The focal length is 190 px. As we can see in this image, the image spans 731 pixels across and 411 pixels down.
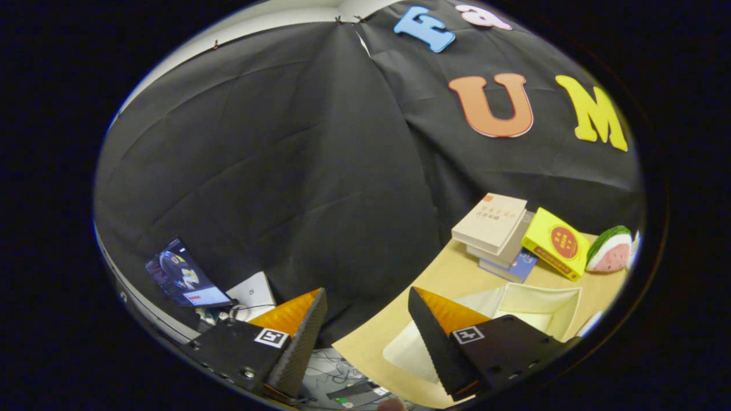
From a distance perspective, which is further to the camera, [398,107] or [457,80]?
[398,107]

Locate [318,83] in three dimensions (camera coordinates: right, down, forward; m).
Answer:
(-0.196, -0.569, 0.576)

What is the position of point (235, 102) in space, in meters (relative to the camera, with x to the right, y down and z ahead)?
(-0.475, -0.431, 0.436)

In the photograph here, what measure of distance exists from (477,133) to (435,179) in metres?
0.364

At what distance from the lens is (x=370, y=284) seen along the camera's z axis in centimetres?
89.5

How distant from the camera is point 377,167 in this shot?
0.789 meters

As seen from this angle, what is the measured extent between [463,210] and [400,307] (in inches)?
25.80

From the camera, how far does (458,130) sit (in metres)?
0.680

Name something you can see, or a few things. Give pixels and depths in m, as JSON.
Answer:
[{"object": "pale wooden table", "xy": [451, 274], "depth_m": 0.494}]

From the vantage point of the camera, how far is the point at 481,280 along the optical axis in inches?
16.60

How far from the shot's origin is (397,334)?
352mm

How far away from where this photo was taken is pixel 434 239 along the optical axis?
3.460 ft

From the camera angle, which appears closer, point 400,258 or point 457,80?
point 457,80

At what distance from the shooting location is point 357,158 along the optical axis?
740mm

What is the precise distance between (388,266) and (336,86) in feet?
3.359

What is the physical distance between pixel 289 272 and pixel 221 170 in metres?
0.548

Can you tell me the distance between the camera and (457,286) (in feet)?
1.447

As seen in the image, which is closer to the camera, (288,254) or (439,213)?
(288,254)
